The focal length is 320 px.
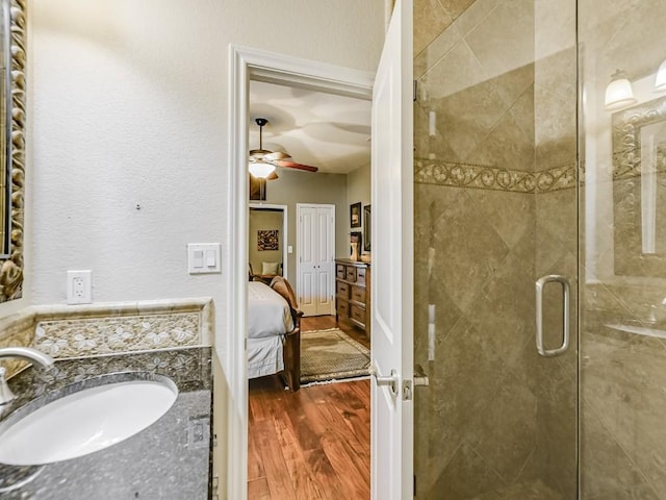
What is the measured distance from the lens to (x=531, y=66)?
1562mm

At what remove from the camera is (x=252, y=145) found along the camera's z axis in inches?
184

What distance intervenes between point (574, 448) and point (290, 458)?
151 centimetres

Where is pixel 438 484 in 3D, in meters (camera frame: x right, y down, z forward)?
(0.48, 1.06, 1.45)

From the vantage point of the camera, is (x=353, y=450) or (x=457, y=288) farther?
(x=353, y=450)

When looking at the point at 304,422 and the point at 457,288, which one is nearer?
the point at 457,288

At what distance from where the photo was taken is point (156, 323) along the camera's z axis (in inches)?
47.5

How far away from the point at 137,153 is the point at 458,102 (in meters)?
1.36

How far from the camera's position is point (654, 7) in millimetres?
1179

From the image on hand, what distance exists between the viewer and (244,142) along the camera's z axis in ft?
4.28

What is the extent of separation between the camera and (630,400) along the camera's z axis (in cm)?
129

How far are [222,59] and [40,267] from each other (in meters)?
1.02

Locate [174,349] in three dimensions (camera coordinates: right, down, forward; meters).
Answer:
(-0.61, 0.38, 1.22)

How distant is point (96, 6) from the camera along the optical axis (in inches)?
45.7

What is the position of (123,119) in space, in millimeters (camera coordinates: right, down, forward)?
(-776, -483, 1184)

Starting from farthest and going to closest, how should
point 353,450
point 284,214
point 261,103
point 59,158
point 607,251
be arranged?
point 284,214 → point 261,103 → point 353,450 → point 607,251 → point 59,158

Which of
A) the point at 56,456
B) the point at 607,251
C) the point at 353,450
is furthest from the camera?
the point at 353,450

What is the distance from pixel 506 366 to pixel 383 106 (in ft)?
4.33

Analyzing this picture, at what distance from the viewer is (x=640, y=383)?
1251 mm

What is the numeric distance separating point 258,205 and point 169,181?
458 cm

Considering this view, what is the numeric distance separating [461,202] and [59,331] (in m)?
1.65

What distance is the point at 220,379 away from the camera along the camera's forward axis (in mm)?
1279

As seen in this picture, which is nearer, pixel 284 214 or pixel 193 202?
pixel 193 202
